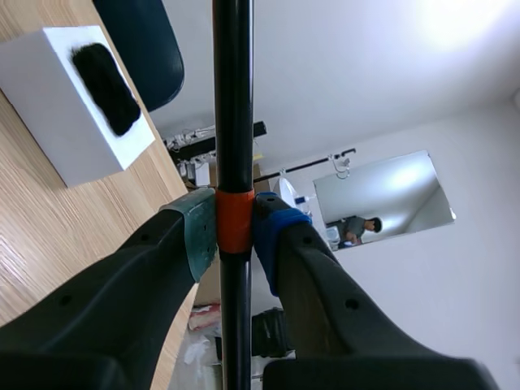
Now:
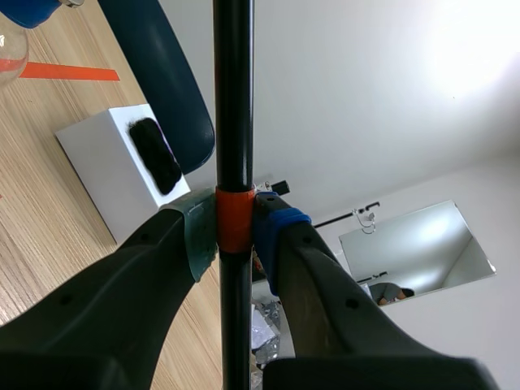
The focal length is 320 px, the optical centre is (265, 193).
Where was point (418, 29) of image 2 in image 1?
out of view
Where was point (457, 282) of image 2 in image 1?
[420, 227]
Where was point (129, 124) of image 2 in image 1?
[72, 50]
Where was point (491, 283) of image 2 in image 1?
[451, 230]
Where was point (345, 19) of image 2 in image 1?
out of view
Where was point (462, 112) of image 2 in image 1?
[448, 59]
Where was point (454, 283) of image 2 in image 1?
[417, 229]
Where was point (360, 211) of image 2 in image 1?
[336, 157]
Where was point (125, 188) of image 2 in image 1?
[72, 126]
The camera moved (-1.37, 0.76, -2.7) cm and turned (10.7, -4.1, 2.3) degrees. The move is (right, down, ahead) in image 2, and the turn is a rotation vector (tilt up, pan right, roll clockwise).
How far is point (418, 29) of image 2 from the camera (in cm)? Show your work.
In image 1: out of view, so can't triangulate
Estimated depth ≈ 148.5 cm
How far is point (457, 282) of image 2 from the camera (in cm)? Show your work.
In image 1: (420, 227)
Lens distortion: small
Without the rotation = (420, 227) rotated by (-10.7, 4.1, -2.3) degrees = (459, 285)
Disparity in y = 285 - 282 = 3 px, too small to triangulate
Estimated depth ≈ 242.3 cm
